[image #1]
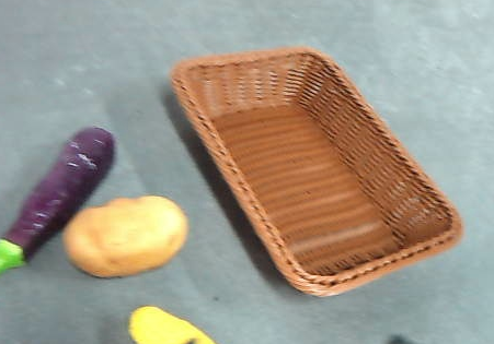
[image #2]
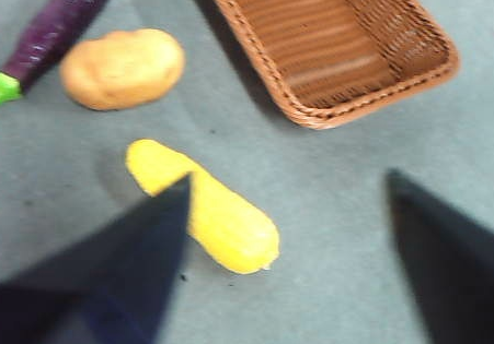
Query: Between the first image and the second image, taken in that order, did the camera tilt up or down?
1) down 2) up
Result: 1
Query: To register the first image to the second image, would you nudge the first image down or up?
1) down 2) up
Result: 2
